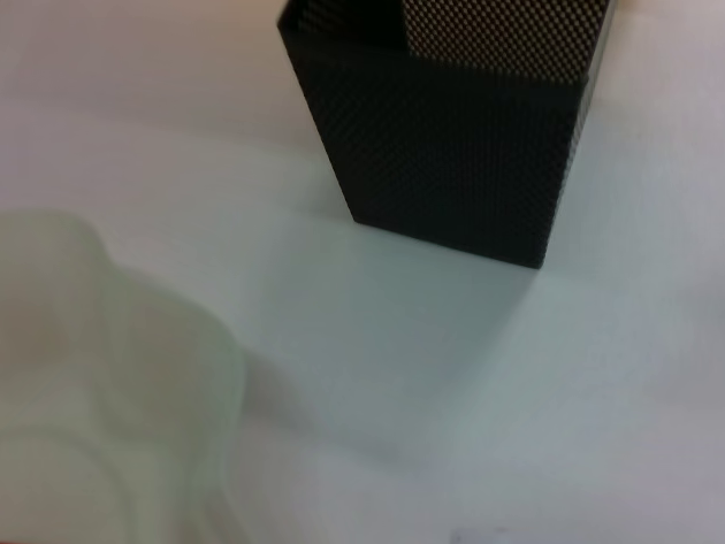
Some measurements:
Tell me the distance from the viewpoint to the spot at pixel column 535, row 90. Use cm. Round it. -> 15 centimetres
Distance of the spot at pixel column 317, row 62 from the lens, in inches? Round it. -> 7 inches
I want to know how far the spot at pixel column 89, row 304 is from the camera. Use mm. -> 236 millimetres
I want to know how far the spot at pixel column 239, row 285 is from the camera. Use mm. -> 264 millimetres
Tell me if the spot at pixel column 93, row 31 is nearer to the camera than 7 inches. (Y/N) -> N
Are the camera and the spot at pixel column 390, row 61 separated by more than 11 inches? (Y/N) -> N
